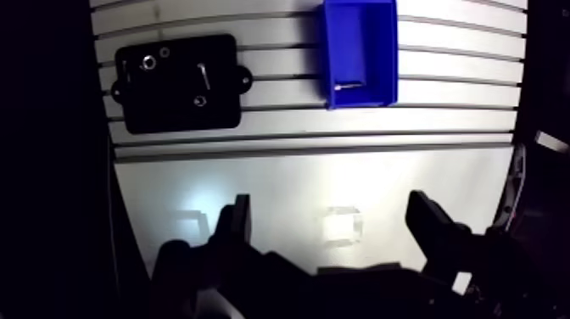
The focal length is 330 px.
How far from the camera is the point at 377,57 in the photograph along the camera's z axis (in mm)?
475

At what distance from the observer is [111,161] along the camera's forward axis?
554 mm

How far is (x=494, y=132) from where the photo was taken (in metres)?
0.544

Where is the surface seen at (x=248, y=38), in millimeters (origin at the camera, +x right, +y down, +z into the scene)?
(-38, -192, 476)

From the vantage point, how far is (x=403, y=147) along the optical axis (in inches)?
21.67

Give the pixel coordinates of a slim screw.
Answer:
[203,72]

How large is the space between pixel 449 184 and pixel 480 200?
4.11 inches

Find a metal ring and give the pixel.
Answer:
[148,60]

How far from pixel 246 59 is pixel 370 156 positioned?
265mm

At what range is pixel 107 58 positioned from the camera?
0.481 m

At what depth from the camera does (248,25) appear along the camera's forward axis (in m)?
0.468

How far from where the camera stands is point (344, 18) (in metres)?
0.459

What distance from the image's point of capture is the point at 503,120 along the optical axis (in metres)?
0.528

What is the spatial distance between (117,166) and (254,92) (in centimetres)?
28.8

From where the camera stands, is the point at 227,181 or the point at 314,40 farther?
the point at 227,181

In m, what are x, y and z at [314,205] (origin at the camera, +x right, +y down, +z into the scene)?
(0.076, 0.078, 0.590)

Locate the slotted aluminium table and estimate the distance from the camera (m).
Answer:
[442,64], 0.487 m

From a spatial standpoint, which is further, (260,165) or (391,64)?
(260,165)

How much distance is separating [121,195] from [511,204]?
32.63 inches

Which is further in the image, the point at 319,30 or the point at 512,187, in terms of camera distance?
the point at 512,187
